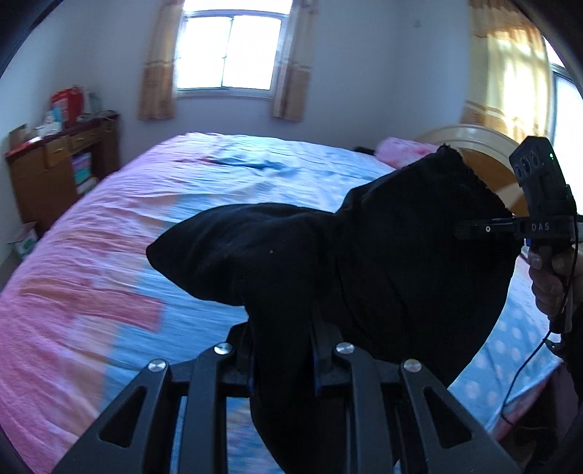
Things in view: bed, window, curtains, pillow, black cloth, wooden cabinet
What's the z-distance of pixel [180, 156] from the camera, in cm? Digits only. 66.9
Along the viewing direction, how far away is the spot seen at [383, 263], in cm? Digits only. 15.7
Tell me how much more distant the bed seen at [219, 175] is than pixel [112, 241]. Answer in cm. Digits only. 29.7
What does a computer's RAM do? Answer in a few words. Temporarily stores data in use
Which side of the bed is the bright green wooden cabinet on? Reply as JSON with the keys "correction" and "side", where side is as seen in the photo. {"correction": "The wooden cabinet is brown, not bright green.", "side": "left"}
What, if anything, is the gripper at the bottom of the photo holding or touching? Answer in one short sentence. The gripper is holding a piece of black cloth.
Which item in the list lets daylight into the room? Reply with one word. Window
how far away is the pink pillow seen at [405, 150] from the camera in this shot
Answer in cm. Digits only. 116.5
